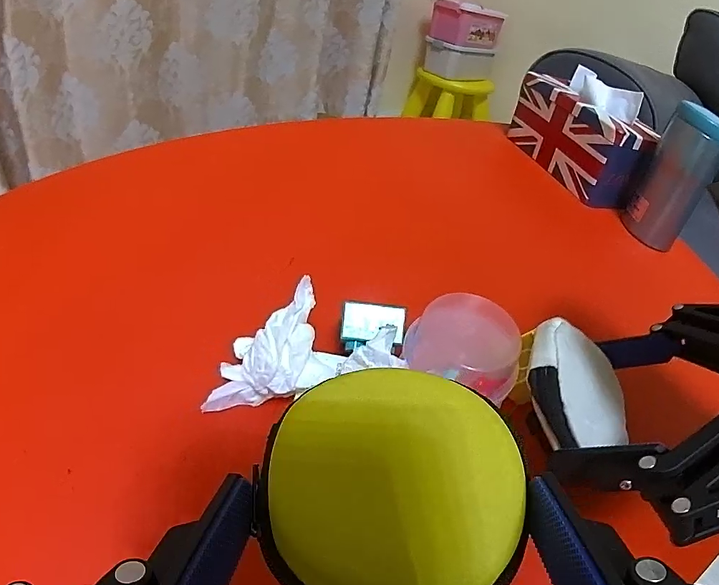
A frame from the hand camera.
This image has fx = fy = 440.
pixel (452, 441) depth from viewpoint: 10.7cm
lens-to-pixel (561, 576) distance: 7.4cm
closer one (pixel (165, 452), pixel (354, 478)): pixel (354, 478)
